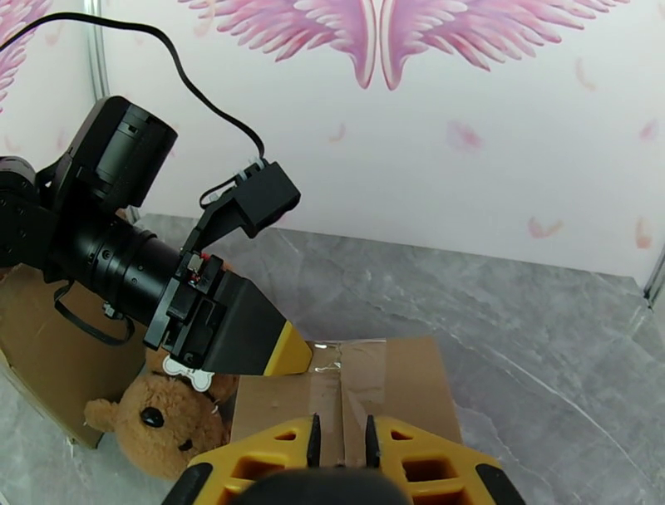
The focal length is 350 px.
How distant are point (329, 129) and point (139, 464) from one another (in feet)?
1.703

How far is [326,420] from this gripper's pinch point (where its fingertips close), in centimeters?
10.1

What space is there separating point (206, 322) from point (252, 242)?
0.450 m

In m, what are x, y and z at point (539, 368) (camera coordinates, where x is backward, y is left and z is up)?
(-0.376, -0.252, -0.148)

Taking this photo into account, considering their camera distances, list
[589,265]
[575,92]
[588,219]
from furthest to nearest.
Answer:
[589,265]
[588,219]
[575,92]

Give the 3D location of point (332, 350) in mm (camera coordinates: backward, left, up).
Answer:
(-220, 7, -62)

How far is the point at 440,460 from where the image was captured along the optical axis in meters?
0.066

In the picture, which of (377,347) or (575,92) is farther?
(575,92)

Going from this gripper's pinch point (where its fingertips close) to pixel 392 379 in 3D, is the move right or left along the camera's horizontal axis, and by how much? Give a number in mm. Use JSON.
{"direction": "right", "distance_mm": 27}

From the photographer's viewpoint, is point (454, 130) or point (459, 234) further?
point (459, 234)

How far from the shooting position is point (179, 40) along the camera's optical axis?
489 mm

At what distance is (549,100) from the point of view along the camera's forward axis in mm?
405

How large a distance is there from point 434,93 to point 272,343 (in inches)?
16.61

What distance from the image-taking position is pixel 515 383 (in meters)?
0.365

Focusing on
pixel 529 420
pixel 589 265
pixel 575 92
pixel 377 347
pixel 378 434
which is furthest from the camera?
pixel 589 265

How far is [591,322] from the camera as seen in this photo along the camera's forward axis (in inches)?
16.81

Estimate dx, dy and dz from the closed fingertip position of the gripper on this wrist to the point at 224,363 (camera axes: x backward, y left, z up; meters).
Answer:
(-0.094, 0.069, -0.013)

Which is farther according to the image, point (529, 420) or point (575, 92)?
point (575, 92)

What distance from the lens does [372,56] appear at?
17.65 inches

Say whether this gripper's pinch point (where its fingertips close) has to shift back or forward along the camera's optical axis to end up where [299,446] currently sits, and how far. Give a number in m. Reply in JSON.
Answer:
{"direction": "back", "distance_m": 0.020}

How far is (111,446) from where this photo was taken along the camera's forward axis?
28.9 cm

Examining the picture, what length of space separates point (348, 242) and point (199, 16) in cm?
49.5

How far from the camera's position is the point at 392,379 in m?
0.195

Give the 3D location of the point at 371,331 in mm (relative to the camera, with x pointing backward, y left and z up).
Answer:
(-450, -39, -102)

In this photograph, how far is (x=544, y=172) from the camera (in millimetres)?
467

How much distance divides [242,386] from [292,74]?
0.462m

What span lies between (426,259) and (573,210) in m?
0.275
